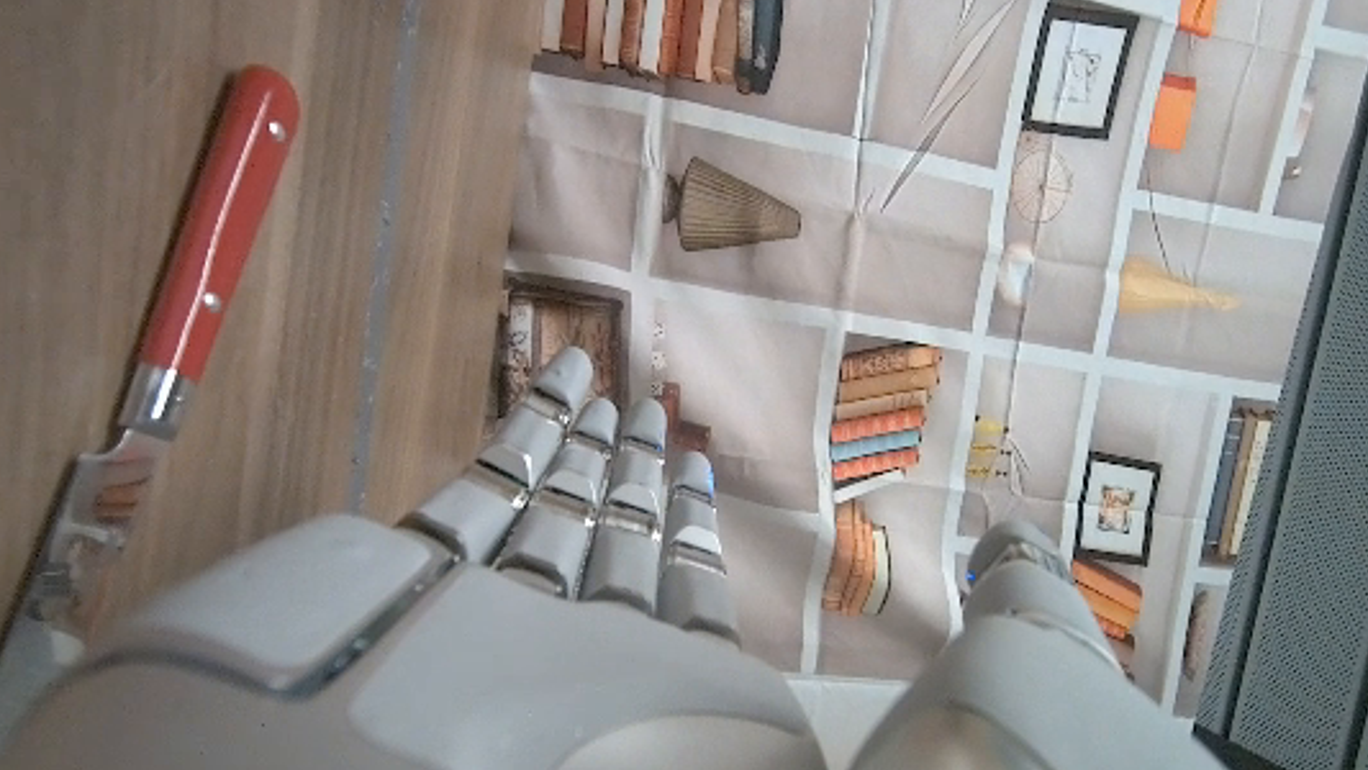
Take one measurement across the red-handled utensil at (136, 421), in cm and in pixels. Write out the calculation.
Physical size ≈ 14.4 cm
Edge pixels: (55, 621), (279, 75)
Apparent size = √((279 - 55)² + (621 - 75)²) = 590 px
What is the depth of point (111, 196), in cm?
13.2
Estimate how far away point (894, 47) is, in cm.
54.7
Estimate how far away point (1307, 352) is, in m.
1.15
